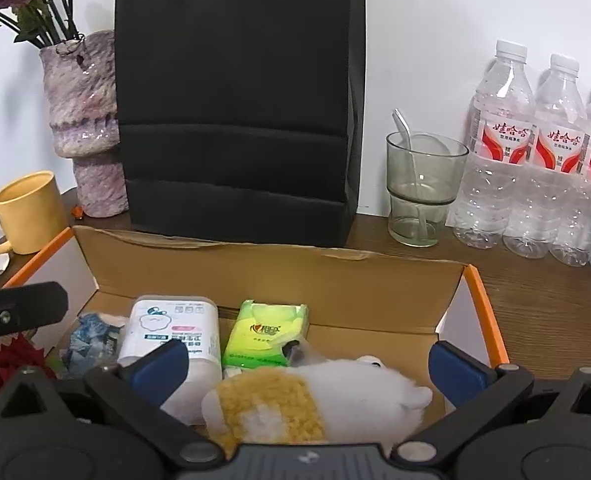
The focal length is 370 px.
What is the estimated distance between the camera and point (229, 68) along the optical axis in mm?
301

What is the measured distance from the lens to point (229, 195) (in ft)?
1.191

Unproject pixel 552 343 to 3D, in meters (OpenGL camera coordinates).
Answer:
(0.219, -0.087, -0.252)

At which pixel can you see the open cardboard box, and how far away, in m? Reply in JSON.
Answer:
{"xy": [279, 268], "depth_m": 0.263}

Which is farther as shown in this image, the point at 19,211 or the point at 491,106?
the point at 19,211

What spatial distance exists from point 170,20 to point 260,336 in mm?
295

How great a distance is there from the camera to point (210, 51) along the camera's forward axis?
0.978 ft

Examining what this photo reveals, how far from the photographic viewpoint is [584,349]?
24.0 centimetres

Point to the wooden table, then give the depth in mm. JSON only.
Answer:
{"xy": [583, 325], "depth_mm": 264}

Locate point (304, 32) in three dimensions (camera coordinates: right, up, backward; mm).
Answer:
(6, 166, -263)

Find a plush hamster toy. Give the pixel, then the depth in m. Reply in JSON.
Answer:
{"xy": [309, 405], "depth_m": 0.165}

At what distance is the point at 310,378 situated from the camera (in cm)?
18.0

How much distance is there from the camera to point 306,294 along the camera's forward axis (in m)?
0.270

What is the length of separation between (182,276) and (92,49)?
28.7 cm

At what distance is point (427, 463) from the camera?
50mm

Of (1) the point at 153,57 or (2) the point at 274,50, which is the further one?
(1) the point at 153,57

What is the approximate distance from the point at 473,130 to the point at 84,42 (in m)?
0.430

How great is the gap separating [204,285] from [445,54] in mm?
330

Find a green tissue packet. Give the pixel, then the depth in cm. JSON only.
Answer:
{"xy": [267, 333], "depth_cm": 25.1}

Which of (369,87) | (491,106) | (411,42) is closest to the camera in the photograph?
(491,106)

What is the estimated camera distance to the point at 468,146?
0.357 m

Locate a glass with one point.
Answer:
(424, 191)
